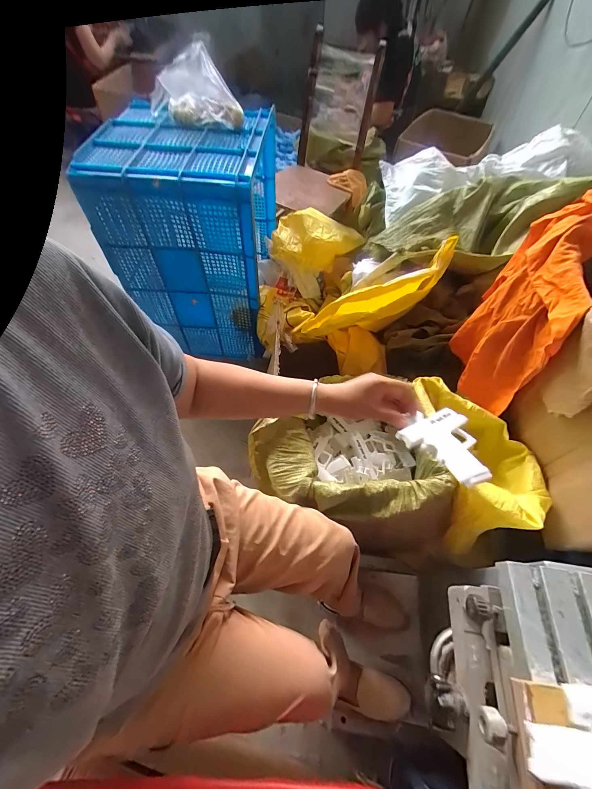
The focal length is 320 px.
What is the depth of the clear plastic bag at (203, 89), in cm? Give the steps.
Edges: (151, 109), (243, 109)
Real size ≈ 26.8 cm
Apparent size = 243 - 151 = 92 px
Distance from the camera = focal length × real size / apparent size = 320 × 26.8 / 92 = 93.2 cm
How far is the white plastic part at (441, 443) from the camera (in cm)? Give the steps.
Edges: (408, 424), (491, 479)
Real size ≈ 13.8 cm
Apparent size = √((491 - 408)² + (479 - 424)²) = 100 px
Distance from the camera = focal length × real size / apparent size = 320 × 13.8 / 100 = 44.2 cm
